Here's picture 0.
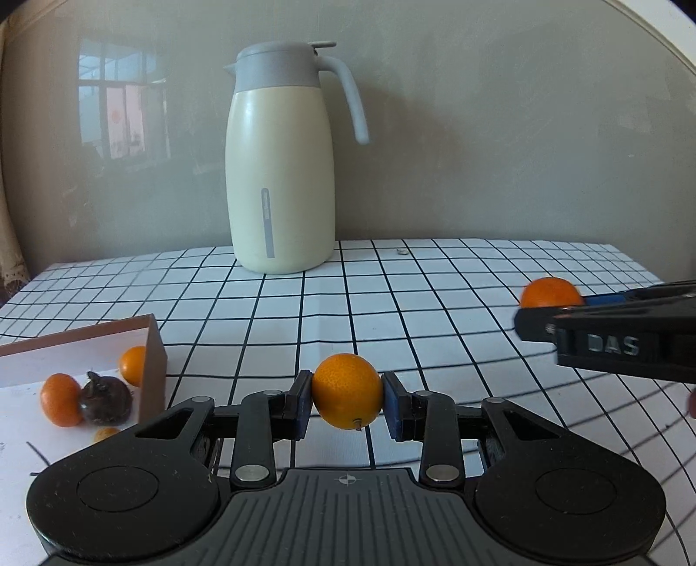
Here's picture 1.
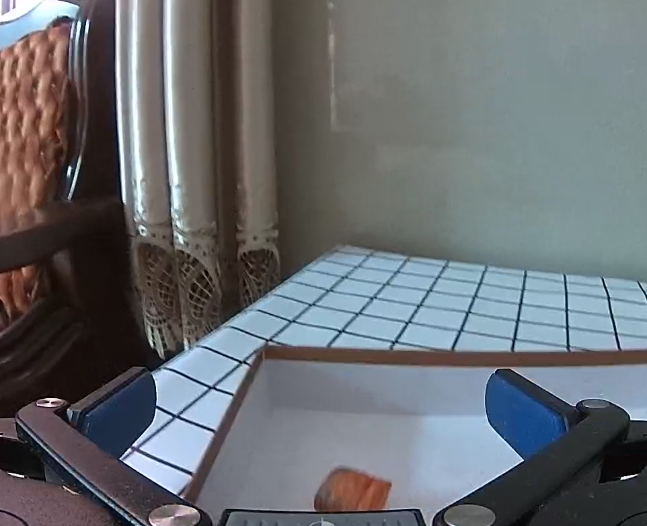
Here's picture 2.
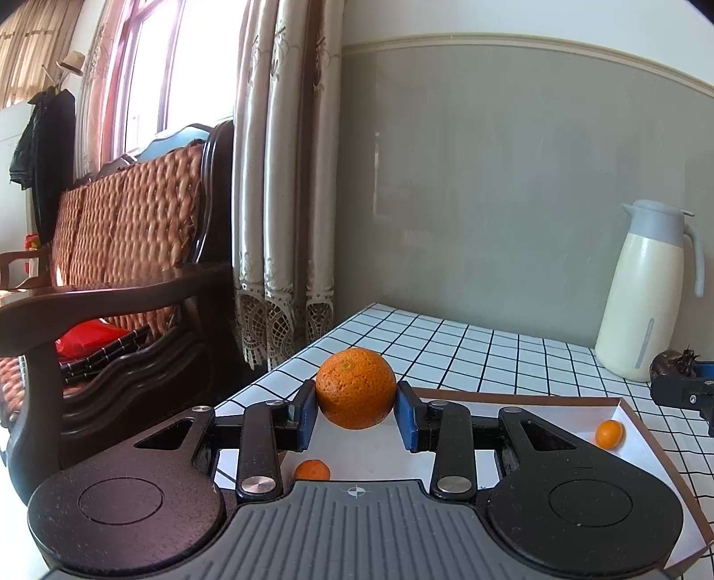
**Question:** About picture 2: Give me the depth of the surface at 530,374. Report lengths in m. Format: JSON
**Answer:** {"estimate_m": 0.424}

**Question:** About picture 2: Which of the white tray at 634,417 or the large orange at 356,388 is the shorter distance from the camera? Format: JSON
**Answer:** {"estimate": "large orange"}

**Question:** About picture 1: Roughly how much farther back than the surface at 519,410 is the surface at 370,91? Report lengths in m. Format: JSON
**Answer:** {"estimate_m": 0.506}

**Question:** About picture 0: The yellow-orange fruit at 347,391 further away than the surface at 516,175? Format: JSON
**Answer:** {"estimate": false}

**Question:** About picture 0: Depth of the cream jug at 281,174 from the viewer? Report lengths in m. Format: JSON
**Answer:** {"estimate_m": 0.325}

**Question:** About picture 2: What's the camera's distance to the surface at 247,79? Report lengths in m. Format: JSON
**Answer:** {"estimate_m": 0.540}

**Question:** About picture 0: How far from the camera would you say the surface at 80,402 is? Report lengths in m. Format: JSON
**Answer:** {"estimate_m": 0.162}

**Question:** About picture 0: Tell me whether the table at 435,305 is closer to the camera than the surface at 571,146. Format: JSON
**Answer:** {"estimate": true}

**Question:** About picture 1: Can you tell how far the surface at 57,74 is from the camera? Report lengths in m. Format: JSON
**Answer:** {"estimate_m": 0.652}

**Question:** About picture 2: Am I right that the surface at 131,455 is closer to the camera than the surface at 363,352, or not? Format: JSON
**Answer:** {"estimate": true}

